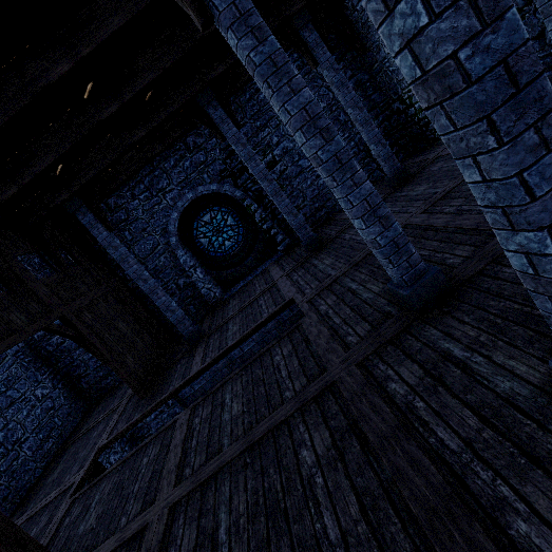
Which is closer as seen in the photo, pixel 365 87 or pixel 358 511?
pixel 358 511

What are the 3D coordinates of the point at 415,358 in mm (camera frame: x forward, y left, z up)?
(3713, -1522, -897)

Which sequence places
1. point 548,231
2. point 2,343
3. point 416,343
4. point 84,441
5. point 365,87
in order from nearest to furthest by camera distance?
point 548,231 < point 416,343 < point 2,343 < point 84,441 < point 365,87

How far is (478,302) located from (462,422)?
156cm

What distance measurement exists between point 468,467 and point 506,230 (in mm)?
1736

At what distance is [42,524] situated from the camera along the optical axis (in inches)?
261

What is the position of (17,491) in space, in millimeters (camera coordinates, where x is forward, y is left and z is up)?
(8855, 6841, -5692)

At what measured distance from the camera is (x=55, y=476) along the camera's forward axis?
28.4ft

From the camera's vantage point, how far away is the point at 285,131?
40.0ft

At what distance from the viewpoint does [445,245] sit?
210 inches

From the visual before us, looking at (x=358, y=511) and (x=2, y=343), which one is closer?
(x=358, y=511)

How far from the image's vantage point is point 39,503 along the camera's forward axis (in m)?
7.62

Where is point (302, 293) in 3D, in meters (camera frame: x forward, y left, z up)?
(7.87, -0.62, -0.41)

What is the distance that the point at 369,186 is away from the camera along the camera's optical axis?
3.95 meters

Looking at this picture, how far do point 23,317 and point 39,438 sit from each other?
5731 millimetres

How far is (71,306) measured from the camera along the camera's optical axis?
855 centimetres

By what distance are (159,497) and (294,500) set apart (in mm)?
2488

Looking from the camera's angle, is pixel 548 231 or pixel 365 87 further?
pixel 365 87

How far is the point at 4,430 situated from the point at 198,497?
8.94 m

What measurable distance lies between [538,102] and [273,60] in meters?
2.82

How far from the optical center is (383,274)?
591 cm

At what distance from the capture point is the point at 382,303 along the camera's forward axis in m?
5.13

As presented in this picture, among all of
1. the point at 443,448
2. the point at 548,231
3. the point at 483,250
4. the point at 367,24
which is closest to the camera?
the point at 548,231
